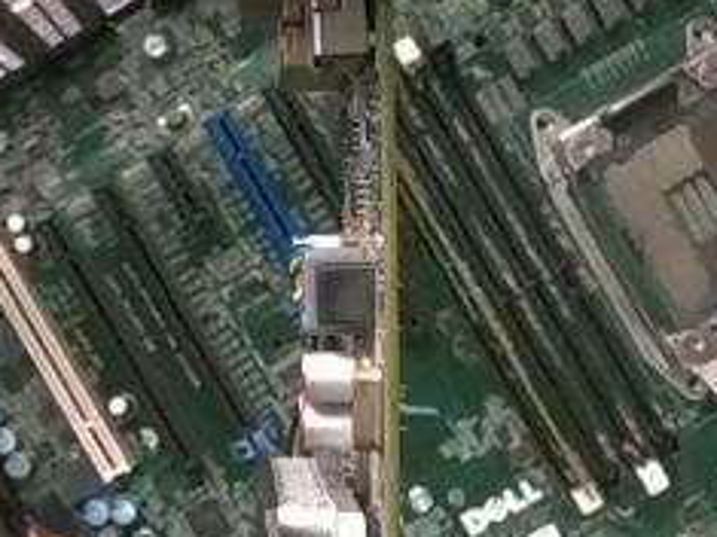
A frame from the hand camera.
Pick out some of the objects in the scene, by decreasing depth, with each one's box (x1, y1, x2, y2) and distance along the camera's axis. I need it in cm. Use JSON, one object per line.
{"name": "black RAM slot", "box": [418, 79, 653, 464], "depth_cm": 37.5}
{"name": "black RAM slot", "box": [397, 156, 601, 488], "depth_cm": 37.5}
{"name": "black RAM slot", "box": [403, 95, 625, 485], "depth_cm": 37.5}
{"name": "black RAM slot", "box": [436, 70, 677, 455], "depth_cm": 37.3}
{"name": "black RAM slot", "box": [43, 217, 198, 458], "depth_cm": 37.3}
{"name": "black RAM slot", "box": [95, 183, 250, 436], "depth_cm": 37.2}
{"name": "black RAM slot", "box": [146, 146, 226, 238], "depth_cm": 37.1}
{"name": "black RAM slot", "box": [265, 88, 345, 232], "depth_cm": 37.1}

